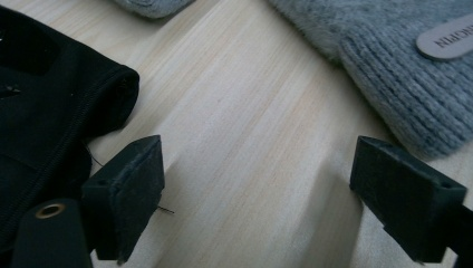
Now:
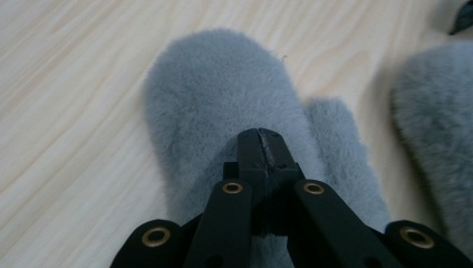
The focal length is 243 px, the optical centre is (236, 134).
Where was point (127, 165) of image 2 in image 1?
out of view
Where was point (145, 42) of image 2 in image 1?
out of view
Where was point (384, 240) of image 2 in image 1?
on the gripper
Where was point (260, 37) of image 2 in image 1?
out of view
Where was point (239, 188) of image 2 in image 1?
out of view
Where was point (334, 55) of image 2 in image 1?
out of view
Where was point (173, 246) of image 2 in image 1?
on the gripper
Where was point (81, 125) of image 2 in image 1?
out of view
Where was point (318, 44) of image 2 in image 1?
out of view
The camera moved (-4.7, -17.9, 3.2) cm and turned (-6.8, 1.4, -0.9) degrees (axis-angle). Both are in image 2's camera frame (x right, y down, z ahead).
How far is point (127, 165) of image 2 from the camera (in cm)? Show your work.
In image 1: out of view, so can't triangulate
Depth ≈ 13.1 cm
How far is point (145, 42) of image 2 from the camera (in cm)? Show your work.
In image 1: out of view, so can't triangulate
Depth ≈ 15.9 cm
